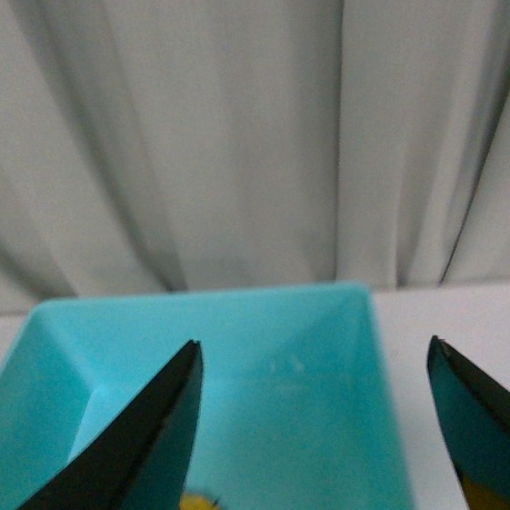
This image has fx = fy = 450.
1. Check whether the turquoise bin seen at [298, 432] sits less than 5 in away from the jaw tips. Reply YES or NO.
NO
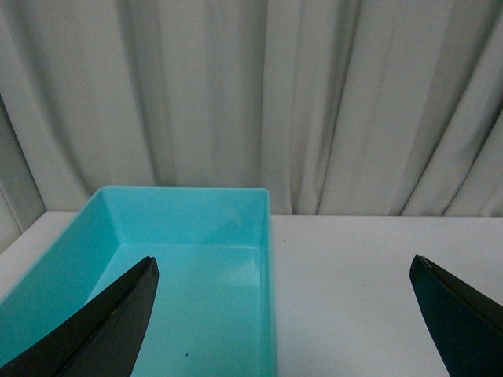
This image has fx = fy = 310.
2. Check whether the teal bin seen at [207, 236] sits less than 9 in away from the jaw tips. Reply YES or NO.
NO
